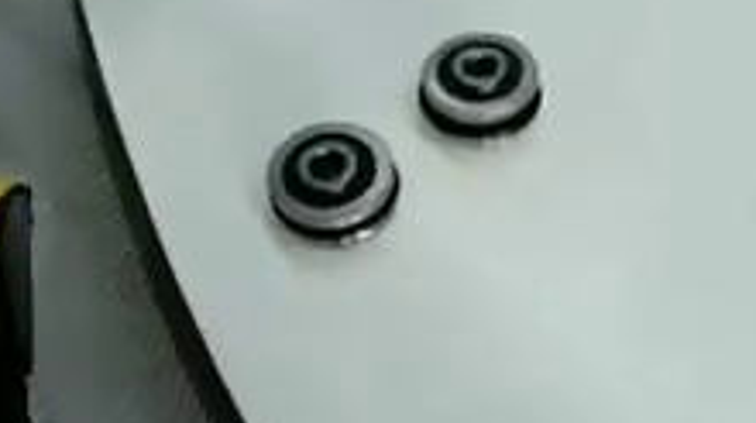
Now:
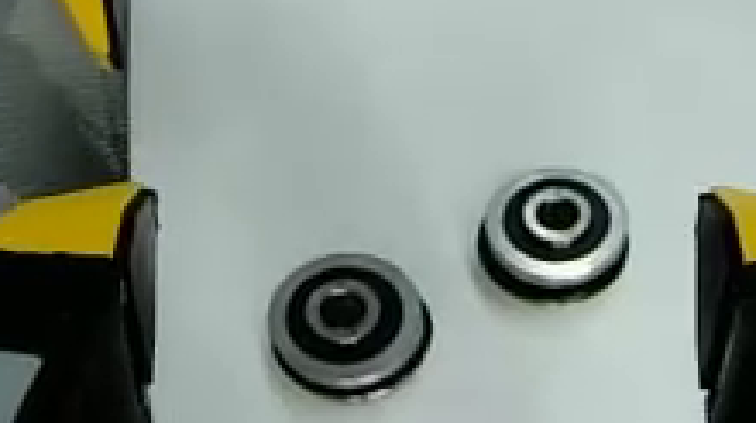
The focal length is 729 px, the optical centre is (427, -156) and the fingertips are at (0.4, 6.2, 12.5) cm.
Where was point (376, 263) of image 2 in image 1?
[348, 127]
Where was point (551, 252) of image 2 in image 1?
[478, 95]
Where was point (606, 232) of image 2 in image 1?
[521, 78]
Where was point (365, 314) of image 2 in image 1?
[346, 167]
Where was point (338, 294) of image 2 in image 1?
[322, 154]
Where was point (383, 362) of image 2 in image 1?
[365, 203]
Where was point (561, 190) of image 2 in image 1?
[482, 49]
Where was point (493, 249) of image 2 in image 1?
[431, 99]
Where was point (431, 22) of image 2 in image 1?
out of view
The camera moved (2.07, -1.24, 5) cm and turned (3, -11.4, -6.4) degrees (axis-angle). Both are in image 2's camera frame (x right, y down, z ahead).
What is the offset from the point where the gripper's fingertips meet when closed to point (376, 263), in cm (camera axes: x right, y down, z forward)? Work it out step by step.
Match in image 1: (348, 127)
Lens distortion: too large to triangulate
Estimated depth ≈ 17.8 cm
Right of the camera ≈ -1.4 cm
Down from the camera ≈ 11.6 cm
From the fingertips = (right, down, depth) − fingertips = (-1.4, 11.6, 17.8) − (0.4, 6.2, 12.5) = (-1.8, 5.4, 5.3) cm
Between the fingers? no
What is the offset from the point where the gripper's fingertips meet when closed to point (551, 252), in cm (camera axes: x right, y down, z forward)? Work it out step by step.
Match in image 1: (478, 95)
Lens distortion: too large to triangulate
Estimated depth ≈ 17.7 cm
Right of the camera ≈ 3.4 cm
Down from the camera ≈ 11.3 cm
From the fingertips = (right, down, depth) − fingertips = (3.4, 11.3, 17.7) − (0.4, 6.2, 12.5) = (3.0, 5.1, 5.2) cm
Between the fingers? no
